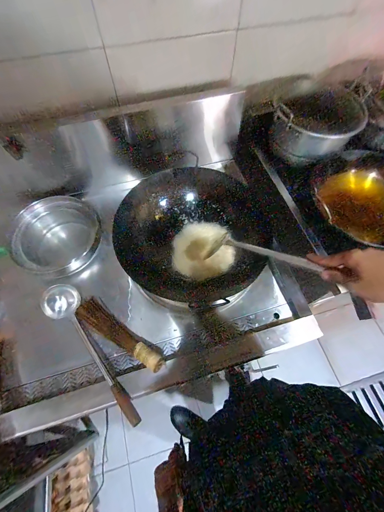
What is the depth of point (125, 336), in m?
0.702
